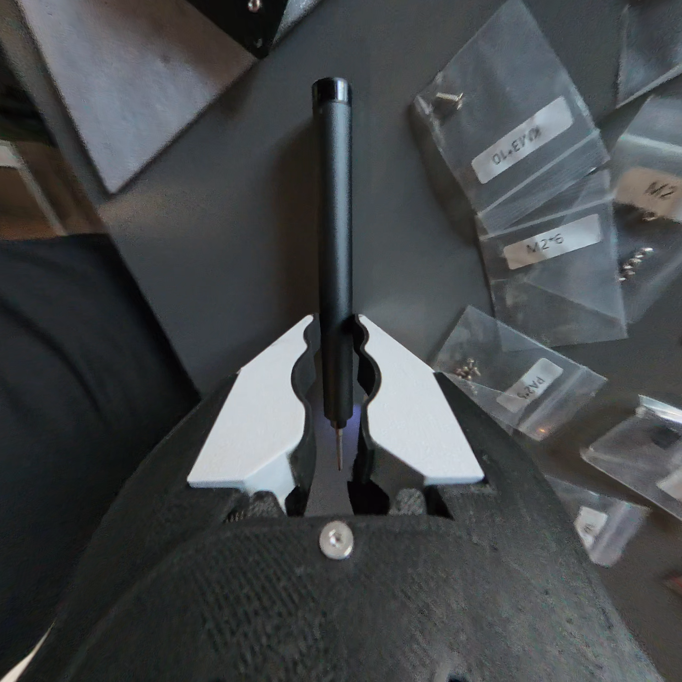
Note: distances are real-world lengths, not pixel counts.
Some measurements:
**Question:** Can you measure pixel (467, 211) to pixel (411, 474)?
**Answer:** 10.6 centimetres

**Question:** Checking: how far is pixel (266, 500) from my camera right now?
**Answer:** 5.9 centimetres

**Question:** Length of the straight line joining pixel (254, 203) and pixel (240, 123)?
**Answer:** 3.7 centimetres

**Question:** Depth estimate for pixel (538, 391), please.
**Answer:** 12.9 centimetres

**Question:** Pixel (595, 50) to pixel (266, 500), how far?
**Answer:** 16.1 centimetres

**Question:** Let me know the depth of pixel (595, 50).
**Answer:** 9.1 centimetres

